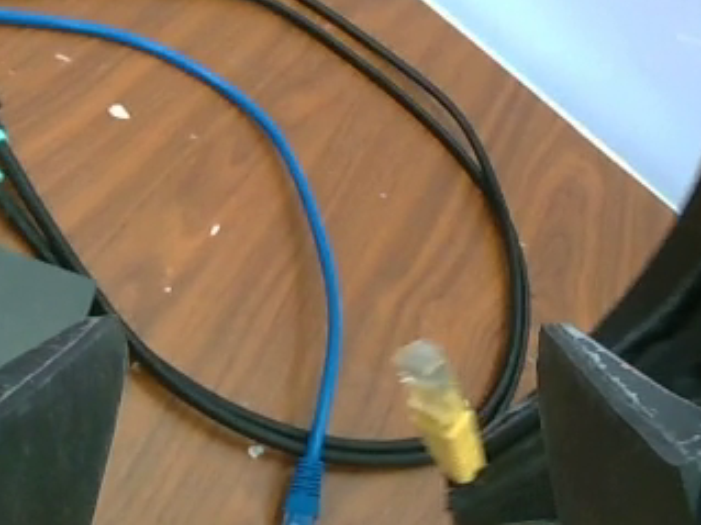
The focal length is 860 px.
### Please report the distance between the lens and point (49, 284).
about 0.333 m

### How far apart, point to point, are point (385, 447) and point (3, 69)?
about 0.251 m

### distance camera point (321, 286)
about 0.434 m

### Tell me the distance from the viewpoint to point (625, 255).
about 0.582 m

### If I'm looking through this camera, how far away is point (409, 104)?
about 0.539 m

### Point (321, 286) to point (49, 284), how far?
about 0.143 m

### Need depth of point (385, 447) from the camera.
about 0.400 m

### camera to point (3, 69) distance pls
about 0.402 m

